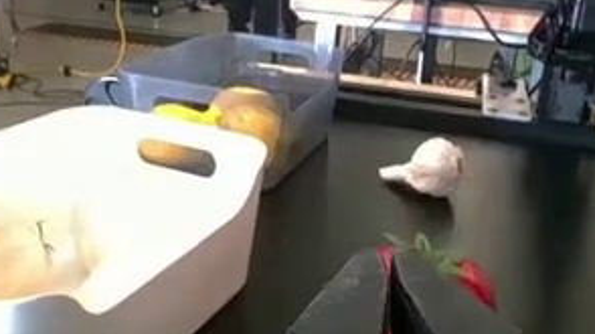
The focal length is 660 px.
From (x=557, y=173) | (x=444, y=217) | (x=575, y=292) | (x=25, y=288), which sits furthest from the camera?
(x=557, y=173)

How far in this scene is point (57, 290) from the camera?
350 mm

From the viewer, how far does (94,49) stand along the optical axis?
4321mm

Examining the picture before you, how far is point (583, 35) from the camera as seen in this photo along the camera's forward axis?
0.628 meters

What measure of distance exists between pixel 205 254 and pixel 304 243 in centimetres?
12.2

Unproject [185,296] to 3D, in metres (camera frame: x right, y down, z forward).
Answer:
(-0.054, 0.063, 0.321)

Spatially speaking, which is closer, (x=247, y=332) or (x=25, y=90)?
(x=247, y=332)

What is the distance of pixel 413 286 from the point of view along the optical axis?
88 mm

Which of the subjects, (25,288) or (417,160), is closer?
(25,288)

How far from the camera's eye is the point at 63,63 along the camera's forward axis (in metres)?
3.989

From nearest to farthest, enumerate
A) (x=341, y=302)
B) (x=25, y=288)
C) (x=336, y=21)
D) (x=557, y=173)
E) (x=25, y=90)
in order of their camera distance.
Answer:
(x=341, y=302) → (x=25, y=288) → (x=557, y=173) → (x=336, y=21) → (x=25, y=90)

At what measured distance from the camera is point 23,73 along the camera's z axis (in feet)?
12.441

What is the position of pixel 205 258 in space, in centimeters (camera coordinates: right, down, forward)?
(-4.5, 4.5, 32.8)

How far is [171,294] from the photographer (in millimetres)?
308

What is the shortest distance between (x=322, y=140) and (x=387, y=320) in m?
0.543

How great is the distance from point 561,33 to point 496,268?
32.1 centimetres

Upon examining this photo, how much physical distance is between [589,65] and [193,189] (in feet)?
1.469

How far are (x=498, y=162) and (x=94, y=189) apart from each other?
365 millimetres

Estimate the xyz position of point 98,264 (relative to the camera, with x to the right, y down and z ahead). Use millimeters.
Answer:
(-109, 53, 364)

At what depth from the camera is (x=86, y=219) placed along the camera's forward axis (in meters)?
0.381

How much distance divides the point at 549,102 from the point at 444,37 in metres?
1.116

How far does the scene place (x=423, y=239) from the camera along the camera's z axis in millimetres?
440
